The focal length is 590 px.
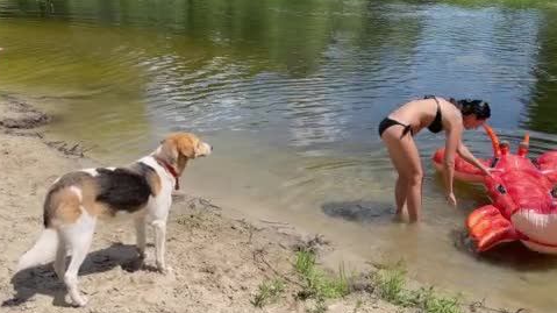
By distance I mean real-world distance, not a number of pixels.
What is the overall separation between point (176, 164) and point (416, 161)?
115 inches

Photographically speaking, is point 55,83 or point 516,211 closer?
point 516,211

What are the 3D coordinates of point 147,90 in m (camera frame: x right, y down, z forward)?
(-2.86, -1.44, 13.15)

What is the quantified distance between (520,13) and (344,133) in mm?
18747

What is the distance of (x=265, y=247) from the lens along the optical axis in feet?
19.2

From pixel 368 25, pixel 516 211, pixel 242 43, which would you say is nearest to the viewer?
pixel 516 211

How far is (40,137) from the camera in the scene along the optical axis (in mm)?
9481

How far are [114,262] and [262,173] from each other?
365 cm

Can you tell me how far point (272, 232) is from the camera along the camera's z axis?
645 cm

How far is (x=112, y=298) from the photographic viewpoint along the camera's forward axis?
4451 mm

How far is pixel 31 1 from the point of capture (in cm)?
2750

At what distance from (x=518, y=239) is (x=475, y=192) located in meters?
2.05

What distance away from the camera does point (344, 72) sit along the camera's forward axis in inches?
593

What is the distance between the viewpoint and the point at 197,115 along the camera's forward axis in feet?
37.1

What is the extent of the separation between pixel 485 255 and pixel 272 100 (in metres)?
6.93

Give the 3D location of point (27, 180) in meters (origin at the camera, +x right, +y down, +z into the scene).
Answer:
(-2.91, 0.29, 7.04)

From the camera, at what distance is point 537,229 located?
19.4ft

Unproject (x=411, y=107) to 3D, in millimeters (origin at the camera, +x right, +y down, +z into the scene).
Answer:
(1477, -544, 6571)

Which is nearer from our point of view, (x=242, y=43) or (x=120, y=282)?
(x=120, y=282)

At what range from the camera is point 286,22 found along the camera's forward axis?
76.1 ft

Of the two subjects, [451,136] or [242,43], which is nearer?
[451,136]

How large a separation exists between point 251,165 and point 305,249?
10.0ft

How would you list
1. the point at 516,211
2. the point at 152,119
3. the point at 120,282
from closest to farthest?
1. the point at 120,282
2. the point at 516,211
3. the point at 152,119
